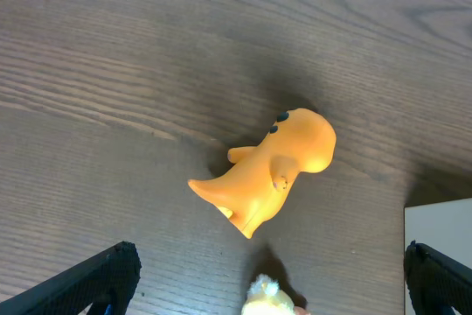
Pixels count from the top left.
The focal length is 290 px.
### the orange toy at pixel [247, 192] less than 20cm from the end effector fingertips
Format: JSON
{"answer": true}

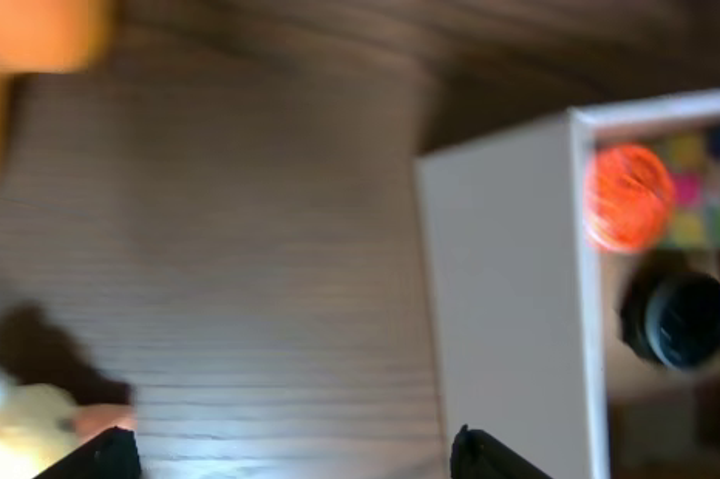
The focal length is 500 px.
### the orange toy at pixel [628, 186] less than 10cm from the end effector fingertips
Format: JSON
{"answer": false}

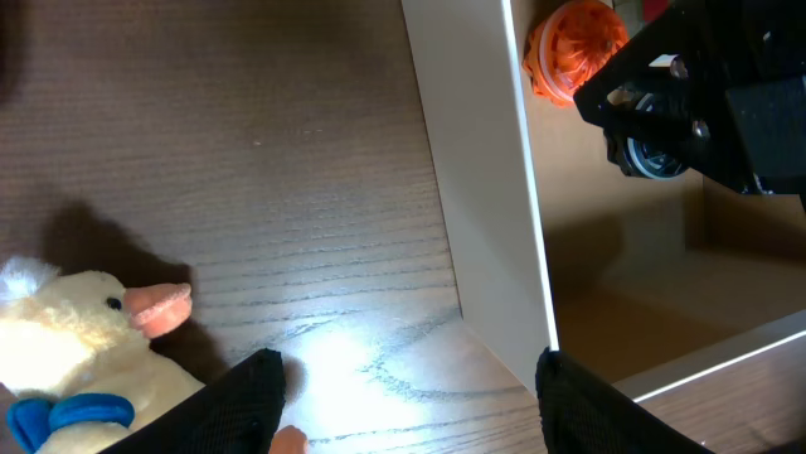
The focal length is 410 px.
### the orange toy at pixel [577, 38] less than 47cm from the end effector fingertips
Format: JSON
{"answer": true}

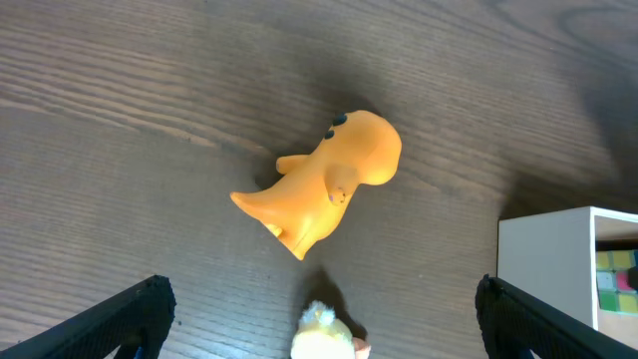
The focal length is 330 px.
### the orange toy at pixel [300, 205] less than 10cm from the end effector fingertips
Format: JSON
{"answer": false}

